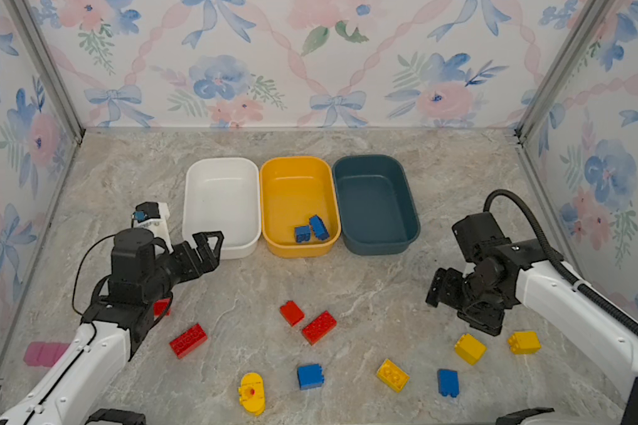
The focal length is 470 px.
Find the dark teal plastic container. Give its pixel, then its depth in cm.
(378, 211), 106.6 cm
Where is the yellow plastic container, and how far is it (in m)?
(299, 208), 1.060 m
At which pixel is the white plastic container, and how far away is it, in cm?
(213, 187), 114.2 cm
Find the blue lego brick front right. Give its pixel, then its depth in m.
(448, 378), 0.842 m
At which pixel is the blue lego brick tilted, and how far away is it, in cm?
(320, 230), 100.2 cm
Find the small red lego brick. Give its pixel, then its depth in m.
(291, 311), 0.916 m
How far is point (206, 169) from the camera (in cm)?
106.9
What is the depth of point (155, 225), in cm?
77.9
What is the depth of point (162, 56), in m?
1.099
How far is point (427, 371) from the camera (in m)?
0.853
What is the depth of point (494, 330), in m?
0.768
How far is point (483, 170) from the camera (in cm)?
115.6
